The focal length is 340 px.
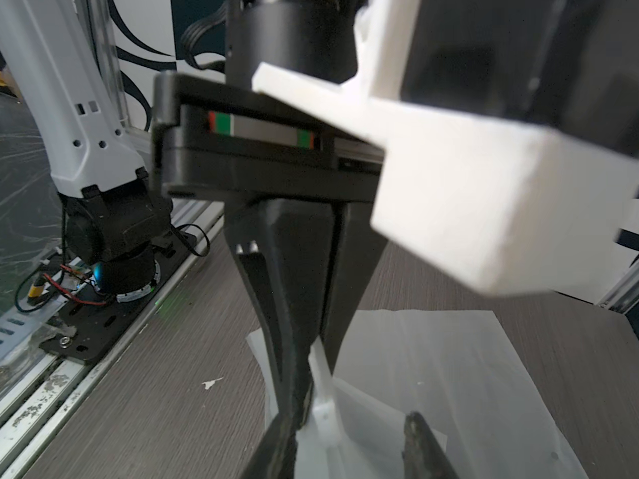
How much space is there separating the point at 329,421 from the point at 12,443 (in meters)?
0.348

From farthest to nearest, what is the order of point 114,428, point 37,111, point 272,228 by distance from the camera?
point 114,428 → point 37,111 → point 272,228

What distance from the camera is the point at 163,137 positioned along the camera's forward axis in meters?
0.101

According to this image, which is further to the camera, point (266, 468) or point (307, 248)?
point (307, 248)

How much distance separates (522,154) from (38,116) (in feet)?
1.275

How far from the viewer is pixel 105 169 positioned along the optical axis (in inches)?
13.57

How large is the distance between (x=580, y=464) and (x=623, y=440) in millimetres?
85

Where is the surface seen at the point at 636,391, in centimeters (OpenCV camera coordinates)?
(45.8, 20.5, 44.0)

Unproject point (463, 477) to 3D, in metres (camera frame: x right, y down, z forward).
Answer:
(0.149, 0.228, 0.338)

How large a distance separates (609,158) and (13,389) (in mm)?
472

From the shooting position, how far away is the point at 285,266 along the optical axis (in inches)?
4.45

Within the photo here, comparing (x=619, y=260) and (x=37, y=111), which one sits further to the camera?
(x=619, y=260)

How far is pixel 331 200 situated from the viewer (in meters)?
0.118

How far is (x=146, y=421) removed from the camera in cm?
35.2

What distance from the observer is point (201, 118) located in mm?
99

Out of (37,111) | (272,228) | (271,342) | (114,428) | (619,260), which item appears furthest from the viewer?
(619,260)

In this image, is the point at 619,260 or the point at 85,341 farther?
the point at 619,260

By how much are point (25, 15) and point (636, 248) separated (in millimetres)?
835

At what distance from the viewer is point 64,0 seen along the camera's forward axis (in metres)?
0.295

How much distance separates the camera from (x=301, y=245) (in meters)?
0.114

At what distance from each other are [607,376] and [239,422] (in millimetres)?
509

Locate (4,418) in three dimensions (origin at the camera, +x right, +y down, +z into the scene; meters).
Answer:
(-0.279, 0.149, 0.345)

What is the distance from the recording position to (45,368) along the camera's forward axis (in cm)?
37.6
